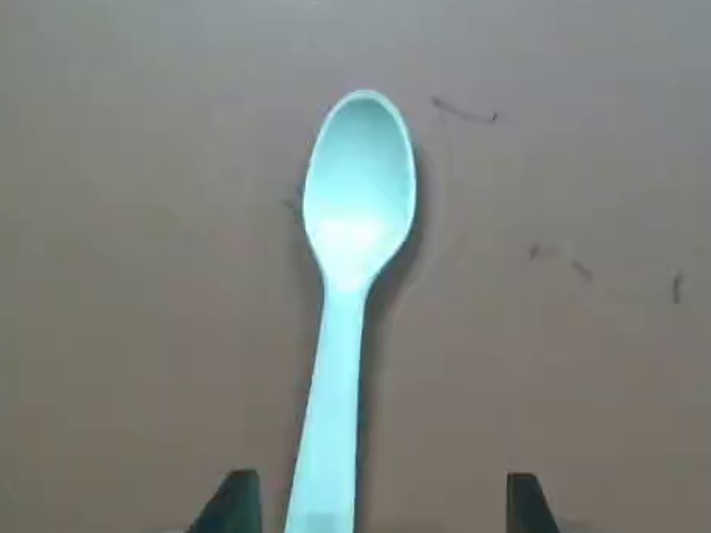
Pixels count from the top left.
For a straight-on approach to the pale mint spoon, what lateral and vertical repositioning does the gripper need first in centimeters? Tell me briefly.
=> Go 1.4 centimeters left and 4.0 centimeters up.
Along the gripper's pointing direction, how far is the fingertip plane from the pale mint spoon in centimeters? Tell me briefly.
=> Close to 2.4 centimeters.
